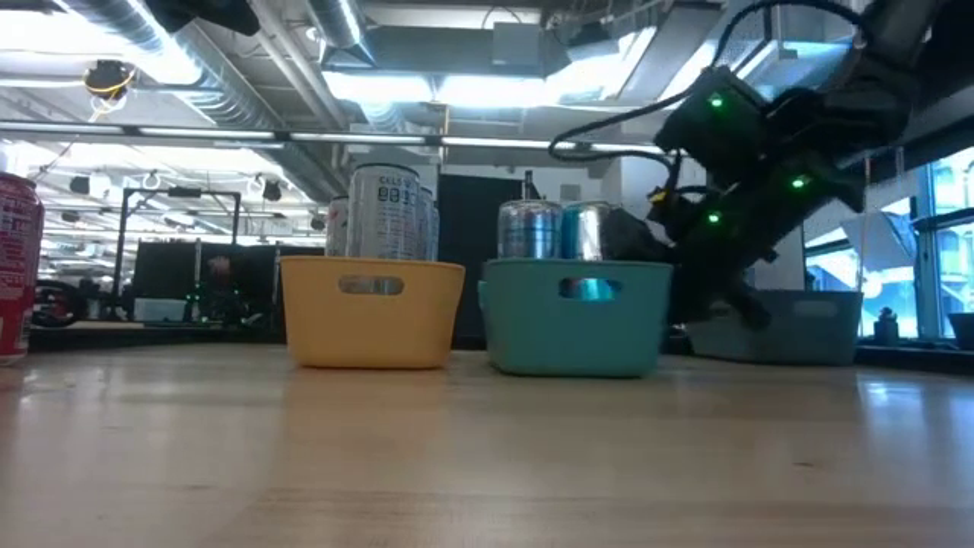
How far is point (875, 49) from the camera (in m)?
0.372
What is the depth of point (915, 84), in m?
0.357
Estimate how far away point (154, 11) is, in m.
0.377
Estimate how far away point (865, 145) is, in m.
0.359
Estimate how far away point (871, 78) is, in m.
0.359
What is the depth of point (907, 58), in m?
0.371
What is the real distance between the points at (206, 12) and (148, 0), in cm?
7.6
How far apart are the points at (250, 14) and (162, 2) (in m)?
0.076
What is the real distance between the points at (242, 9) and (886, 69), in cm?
45.5
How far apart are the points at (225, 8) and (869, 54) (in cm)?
45.7
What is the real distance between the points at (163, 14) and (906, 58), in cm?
56.3
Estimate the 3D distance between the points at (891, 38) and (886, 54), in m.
0.013
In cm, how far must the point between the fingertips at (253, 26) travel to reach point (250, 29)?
0.5
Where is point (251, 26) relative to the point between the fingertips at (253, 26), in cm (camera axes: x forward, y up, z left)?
-0.5, -0.2, -0.1
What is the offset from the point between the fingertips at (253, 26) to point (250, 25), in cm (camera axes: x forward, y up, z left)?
-0.5, -0.2, 0.0
